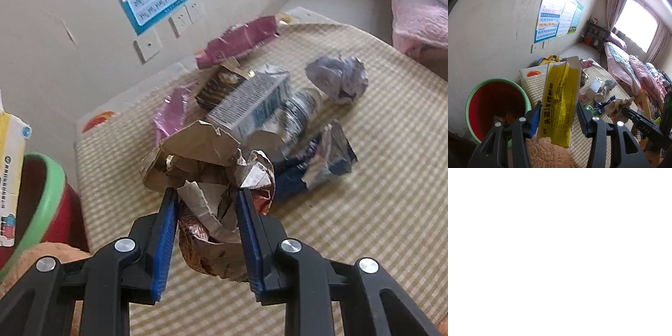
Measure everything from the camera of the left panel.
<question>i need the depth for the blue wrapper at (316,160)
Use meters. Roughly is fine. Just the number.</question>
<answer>0.22</answer>
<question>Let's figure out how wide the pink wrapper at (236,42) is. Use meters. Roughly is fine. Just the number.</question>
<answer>0.05</answer>
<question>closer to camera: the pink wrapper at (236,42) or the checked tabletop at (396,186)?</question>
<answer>checked tabletop</answer>
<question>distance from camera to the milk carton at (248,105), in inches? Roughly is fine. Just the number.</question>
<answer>11</answer>
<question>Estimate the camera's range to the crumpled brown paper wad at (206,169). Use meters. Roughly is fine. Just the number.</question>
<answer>0.12</answer>
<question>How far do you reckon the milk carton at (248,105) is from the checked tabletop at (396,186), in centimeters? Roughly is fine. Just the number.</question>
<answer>18</answer>
